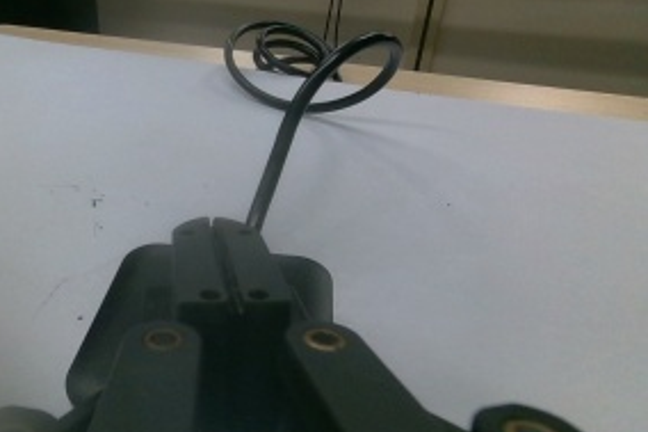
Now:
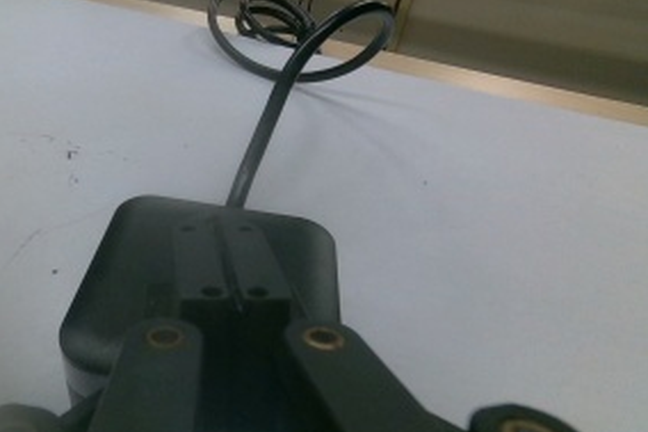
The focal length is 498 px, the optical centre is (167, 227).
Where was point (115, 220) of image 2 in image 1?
[121, 272]
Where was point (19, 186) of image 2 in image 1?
[47, 236]
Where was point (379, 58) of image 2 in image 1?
[402, 79]
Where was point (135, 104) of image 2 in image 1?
[157, 147]
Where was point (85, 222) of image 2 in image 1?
[109, 268]
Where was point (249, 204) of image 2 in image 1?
[268, 240]
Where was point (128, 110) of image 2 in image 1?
[150, 155]
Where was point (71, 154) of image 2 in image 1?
[96, 202]
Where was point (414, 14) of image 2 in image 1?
[446, 24]
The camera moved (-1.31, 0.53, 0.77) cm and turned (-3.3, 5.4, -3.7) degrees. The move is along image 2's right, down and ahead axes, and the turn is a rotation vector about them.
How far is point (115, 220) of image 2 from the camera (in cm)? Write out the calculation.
Same point in image 1: (121, 272)
Lens distortion: small
Corrected for the turn = (121, 272) rotated by (3.3, -5.4, 3.7) degrees = (71, 239)
Parallax in x = 71 − 115 = -44 px
Pixels from centre = 71 − 167 = -96 px
Depth = (focal length × move right − pixels from centre × move ahead) ÷ parallax = (498 × (-1.31) − (-96) × 0.77) ÷ (-44) = (-652.38 − (-73.92)) ÷ (-44) = -578.46 ÷ (-44) = 13.1 cm
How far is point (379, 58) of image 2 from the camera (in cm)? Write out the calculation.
Same point in image 1: (402, 79)
Lens distortion: small
Corrected for the turn = (402, 79) rotated by (3.3, -5.4, 3.7) degrees = (360, 68)
Parallax in x = 360 − 379 = -19 px
Pixels from centre = 360 − 167 = 193 px
Depth = (focal length × move right − pixels from centre × move ahead) ÷ parallax = (498 × (-1.31) − 193 × 0.77) ÷ (-19) = (-652.38 − 148.61) ÷ (-19) = -800.99 ÷ (-19) = 42.2 cm
